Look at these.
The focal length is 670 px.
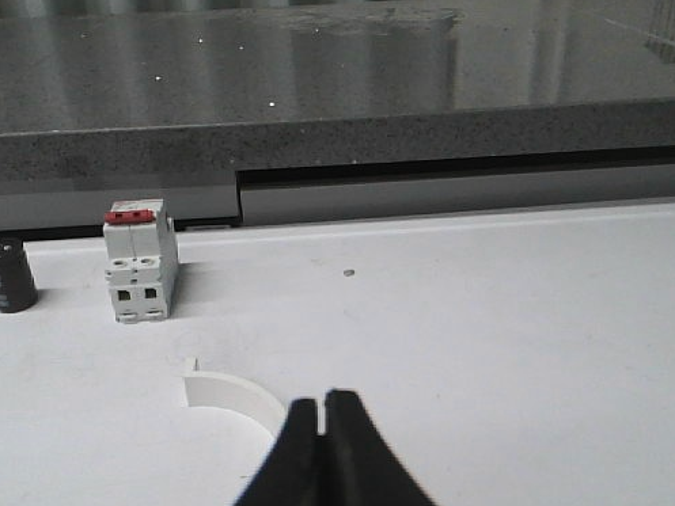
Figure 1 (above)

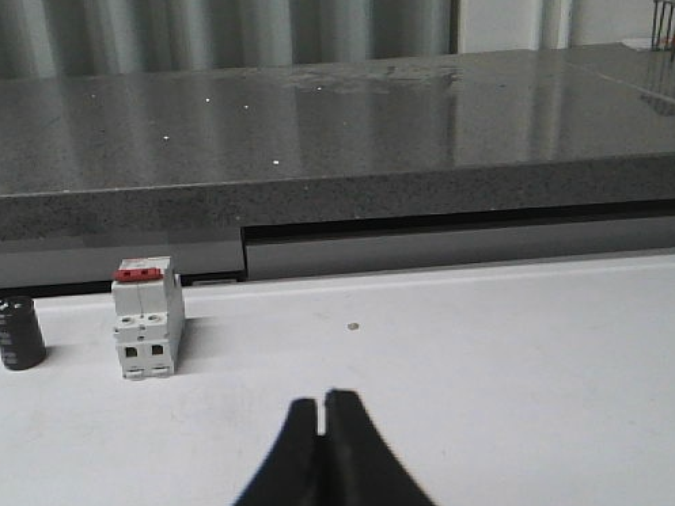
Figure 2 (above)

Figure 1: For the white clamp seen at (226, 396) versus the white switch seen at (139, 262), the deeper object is the white switch.
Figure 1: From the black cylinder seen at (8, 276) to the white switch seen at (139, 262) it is 0.098 m.
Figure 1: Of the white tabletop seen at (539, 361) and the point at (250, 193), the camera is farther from the point at (250, 193).
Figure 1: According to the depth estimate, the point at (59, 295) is 0.491 m from the camera.
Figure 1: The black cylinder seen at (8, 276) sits 0.460 m from the camera.
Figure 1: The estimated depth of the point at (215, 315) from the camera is 0.463 m.
